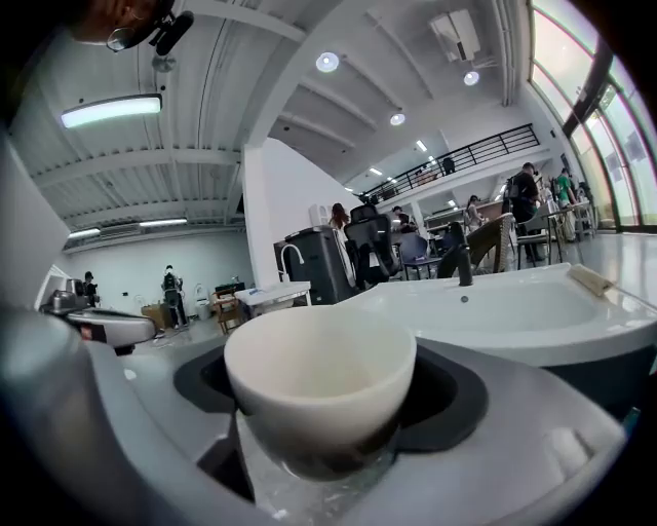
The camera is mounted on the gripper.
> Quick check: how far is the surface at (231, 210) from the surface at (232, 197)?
I get 0.63 meters.
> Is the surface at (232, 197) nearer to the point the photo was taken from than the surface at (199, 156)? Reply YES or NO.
NO
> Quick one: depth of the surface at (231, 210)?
Approximately 3.43 meters.
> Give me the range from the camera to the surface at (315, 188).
About 3.46 meters from the camera.
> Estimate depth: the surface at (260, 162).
Roughly 1.74 meters from the viewpoint.
